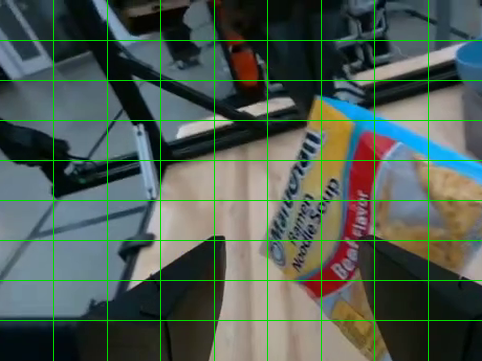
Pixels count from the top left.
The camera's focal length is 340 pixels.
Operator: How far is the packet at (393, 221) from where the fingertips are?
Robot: 6.5 centimetres
